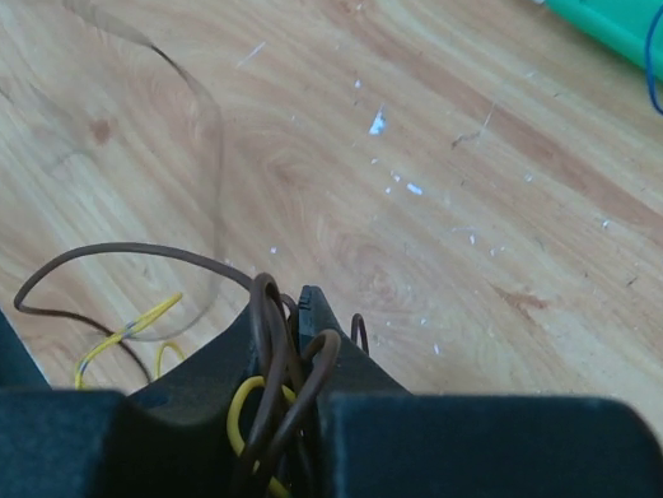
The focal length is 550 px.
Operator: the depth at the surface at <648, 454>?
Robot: Its depth is about 3.4 centimeters.
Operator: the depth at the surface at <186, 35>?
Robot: Its depth is about 33.8 centimeters.
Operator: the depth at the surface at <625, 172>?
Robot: Its depth is about 25.5 centimeters.
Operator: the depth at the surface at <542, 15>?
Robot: Its depth is about 28.4 centimeters.
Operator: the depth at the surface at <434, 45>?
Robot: Its depth is about 29.5 centimeters.
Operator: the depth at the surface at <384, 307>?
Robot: Its depth is about 26.5 centimeters.
